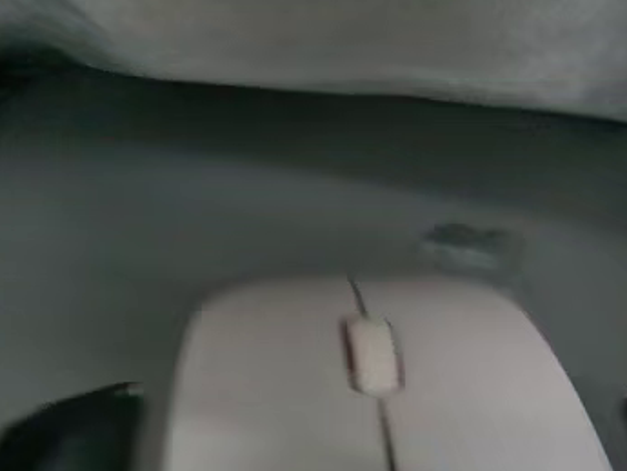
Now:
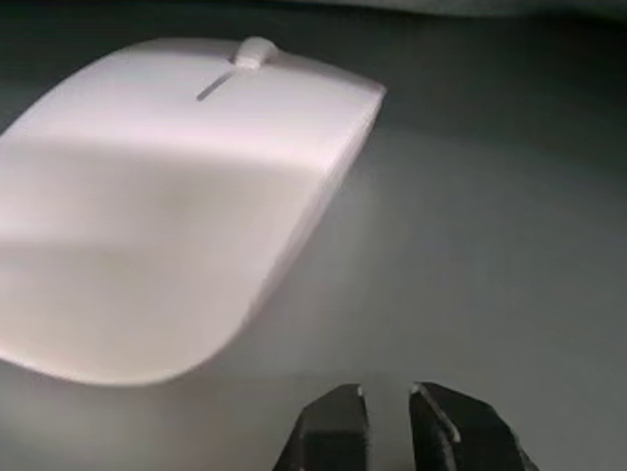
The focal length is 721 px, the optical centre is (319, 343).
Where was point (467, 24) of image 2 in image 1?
out of view
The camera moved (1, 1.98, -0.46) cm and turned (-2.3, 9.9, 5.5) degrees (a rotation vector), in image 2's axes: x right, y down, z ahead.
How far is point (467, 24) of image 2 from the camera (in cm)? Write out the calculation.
In image 1: out of view, so can't triangulate
Depth ≈ 19.0 cm
